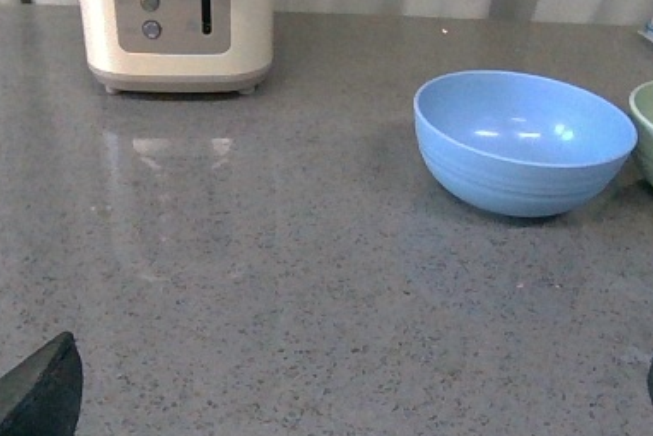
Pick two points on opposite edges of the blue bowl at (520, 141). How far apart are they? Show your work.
Physical size ≈ 12.8 cm
Edge pixels: (417, 144), (635, 144)
Apparent size = 635 - 417 = 218 px
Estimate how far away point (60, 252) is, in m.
0.377
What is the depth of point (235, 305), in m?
0.346
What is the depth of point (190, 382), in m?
0.301
